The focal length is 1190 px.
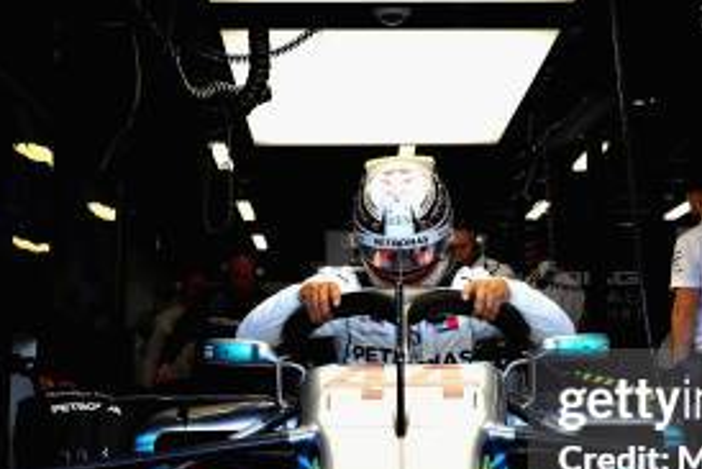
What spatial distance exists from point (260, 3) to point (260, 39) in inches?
12.2

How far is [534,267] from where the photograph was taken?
7.33 metres

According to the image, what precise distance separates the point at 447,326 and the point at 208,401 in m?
0.74

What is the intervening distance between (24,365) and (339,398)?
2949mm

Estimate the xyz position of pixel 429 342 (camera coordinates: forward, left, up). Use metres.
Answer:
(3.60, -0.24, -0.33)

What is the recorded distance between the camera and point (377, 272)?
10.8ft

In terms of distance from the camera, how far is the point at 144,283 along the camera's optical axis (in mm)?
7896

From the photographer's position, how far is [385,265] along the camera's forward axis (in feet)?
10.6

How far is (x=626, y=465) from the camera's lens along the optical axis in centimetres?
294

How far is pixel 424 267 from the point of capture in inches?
128

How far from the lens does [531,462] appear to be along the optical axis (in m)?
2.59

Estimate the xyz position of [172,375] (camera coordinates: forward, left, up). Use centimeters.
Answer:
(636, 94, -75)

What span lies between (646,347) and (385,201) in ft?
10.0

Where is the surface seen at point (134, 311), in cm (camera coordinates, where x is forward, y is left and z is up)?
(768, 138, -49)

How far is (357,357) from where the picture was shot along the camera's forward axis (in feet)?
11.6

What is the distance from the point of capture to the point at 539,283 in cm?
689
